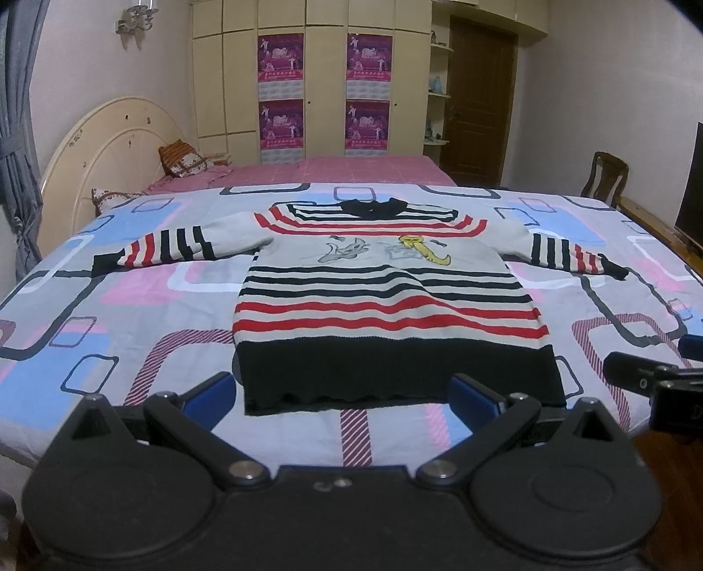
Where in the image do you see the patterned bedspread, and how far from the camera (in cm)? x=110, y=315, 39.2 centimetres
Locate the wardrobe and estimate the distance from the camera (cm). x=307, y=74, 228.1 centimetres
